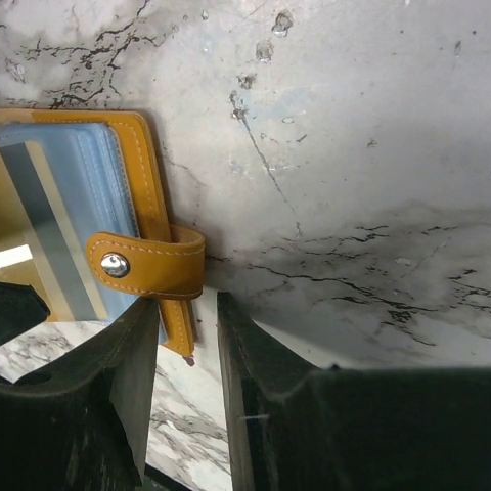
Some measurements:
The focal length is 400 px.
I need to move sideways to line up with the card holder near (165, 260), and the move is 0.6 cm left.
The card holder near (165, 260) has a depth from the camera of 12.5 cm.
